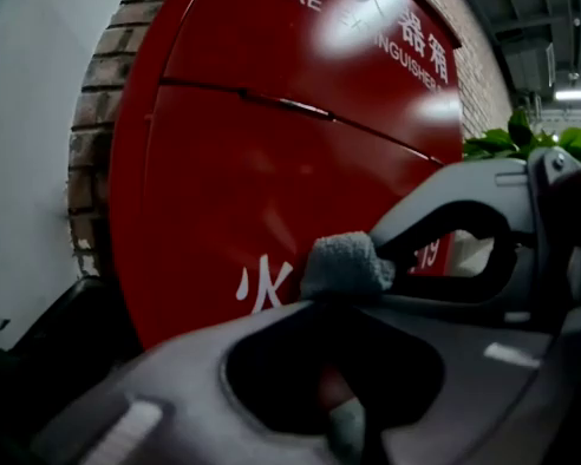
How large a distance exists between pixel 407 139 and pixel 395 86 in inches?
1.79

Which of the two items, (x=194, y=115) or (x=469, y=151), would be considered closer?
(x=194, y=115)

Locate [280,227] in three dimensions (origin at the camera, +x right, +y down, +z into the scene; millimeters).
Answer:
(-5, -3, 95)

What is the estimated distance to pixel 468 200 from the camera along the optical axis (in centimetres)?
5.7

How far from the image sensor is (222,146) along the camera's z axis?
0.07 metres

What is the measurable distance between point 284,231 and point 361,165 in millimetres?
66

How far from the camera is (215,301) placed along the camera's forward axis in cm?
9.1

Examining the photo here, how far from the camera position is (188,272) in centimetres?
8.3

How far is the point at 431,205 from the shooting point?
71mm

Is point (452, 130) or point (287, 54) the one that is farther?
point (452, 130)

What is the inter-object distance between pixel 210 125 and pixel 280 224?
0.06m

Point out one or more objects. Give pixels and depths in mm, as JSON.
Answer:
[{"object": "grey cloth", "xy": [344, 263], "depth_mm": 83}, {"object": "fire extinguisher box", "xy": [266, 137], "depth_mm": 80}]

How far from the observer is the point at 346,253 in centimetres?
8.2

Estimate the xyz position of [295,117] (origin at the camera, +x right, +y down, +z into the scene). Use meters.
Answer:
(0.001, -0.060, 0.081)

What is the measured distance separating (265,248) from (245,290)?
0.086 ft

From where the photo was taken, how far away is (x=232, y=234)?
8.7 centimetres

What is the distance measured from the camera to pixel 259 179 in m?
0.08
